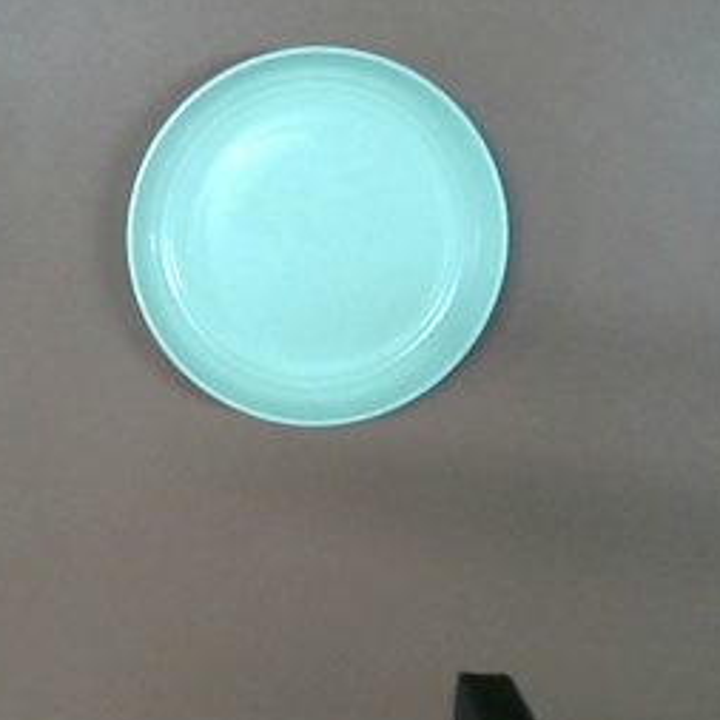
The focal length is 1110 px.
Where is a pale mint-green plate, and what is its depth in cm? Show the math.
Position in the image: (320, 206)
Edge pixels: (318, 46), (318, 425)
Size in the image = 425 - 46 = 379 px
True size: about 20.0 cm
Depth = focal length * true size / size in the image = 1110 * 20.0 / 379 = 58.6 cm
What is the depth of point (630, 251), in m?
0.596
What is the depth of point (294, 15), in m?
0.584
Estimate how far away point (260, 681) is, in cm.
64.5
